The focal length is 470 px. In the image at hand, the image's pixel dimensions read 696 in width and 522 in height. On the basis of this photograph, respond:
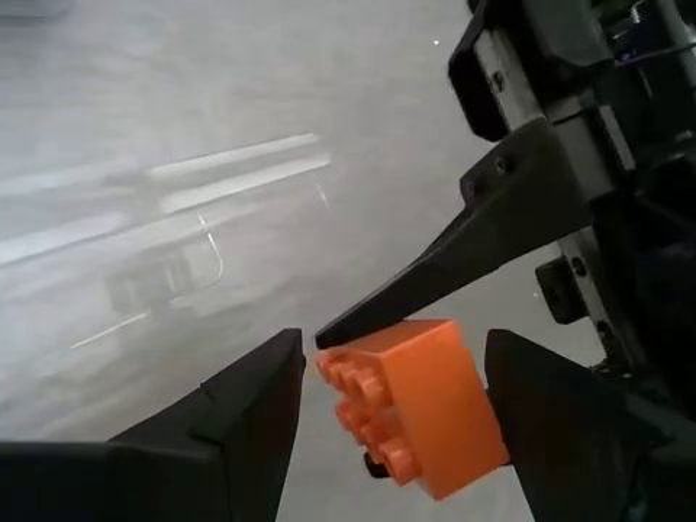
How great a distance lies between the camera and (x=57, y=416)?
0.510 ft

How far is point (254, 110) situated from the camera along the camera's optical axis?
256 mm

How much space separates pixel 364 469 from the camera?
0.242 meters

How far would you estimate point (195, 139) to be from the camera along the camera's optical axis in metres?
0.224

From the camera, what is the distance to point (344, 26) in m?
0.340

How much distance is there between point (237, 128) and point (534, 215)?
0.567 feet

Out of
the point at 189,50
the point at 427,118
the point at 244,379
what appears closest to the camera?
the point at 244,379

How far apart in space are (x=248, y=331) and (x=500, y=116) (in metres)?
0.139

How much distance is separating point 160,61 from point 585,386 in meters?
0.227

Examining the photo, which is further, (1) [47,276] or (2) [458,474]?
(1) [47,276]

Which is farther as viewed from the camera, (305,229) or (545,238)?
(305,229)

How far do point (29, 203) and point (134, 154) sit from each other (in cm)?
4.8

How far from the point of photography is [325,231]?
0.886ft

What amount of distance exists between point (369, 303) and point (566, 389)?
0.208 feet

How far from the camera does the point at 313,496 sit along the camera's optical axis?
0.712 feet

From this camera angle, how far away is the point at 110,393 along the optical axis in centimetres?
16.9

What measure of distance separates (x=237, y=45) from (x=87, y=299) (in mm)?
165

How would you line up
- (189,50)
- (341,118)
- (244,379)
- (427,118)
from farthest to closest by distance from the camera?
1. (427,118)
2. (341,118)
3. (189,50)
4. (244,379)

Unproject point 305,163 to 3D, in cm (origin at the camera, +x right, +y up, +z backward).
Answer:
(-2.5, 5.7, -27.2)

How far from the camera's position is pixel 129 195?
194mm

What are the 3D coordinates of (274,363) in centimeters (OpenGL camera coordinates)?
(-1.3, -1.8, -8.2)

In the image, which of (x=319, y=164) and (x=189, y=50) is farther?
(x=319, y=164)

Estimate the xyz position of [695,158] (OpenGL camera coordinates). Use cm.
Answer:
(8.8, 2.6, -12.0)
